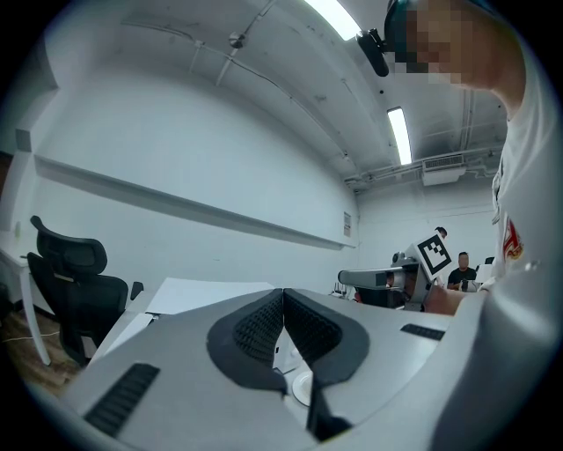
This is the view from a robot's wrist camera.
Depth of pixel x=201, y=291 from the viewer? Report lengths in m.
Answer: Looks like 0.357 m.
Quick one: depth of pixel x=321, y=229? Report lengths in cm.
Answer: The camera is 218.3 cm from pixel x=321, y=229.
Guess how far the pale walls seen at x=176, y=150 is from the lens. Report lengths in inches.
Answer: 36.7 in, roughly.
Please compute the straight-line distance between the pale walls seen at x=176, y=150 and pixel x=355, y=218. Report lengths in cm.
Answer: approx 373.4 cm
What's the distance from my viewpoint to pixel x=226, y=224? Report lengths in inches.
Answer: About 53.9 in from the camera.
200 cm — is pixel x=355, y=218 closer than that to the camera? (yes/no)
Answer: no
